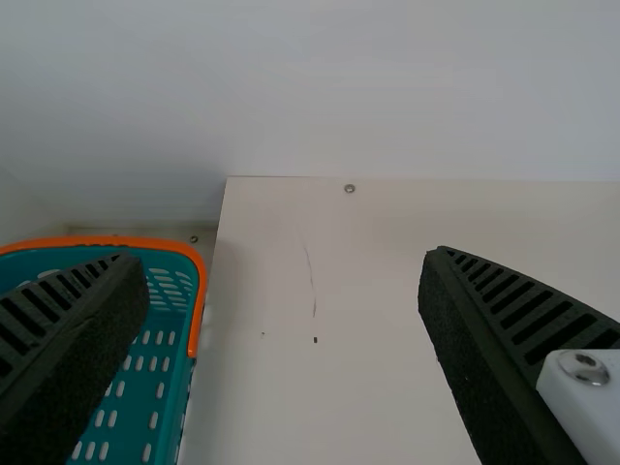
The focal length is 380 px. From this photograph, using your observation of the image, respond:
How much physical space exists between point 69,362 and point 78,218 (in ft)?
2.155

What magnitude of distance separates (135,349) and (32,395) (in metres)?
0.547

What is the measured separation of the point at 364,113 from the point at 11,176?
510 mm

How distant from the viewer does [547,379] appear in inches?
2.51

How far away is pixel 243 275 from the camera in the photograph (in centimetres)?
45.6

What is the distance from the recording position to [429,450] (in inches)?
14.09

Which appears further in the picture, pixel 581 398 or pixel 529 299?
pixel 529 299

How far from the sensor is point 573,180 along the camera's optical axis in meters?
0.514

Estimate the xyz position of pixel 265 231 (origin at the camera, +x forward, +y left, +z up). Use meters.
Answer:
(0.487, 0.057, -0.006)

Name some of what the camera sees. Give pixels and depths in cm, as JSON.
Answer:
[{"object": "teal basket", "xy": [145, 378], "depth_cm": 52.7}, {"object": "cream table", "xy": [310, 387], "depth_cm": 38.9}]

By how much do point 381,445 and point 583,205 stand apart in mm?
405

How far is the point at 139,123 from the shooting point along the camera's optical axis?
1.503 feet

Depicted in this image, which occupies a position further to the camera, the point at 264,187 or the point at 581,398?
the point at 264,187

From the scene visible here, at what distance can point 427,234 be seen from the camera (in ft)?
1.576

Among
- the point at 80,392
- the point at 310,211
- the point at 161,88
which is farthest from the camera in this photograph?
the point at 310,211

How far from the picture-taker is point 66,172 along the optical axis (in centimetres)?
53.8

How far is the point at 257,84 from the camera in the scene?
0.407 metres

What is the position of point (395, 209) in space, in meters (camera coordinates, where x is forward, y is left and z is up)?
(0.500, -0.113, 0.022)
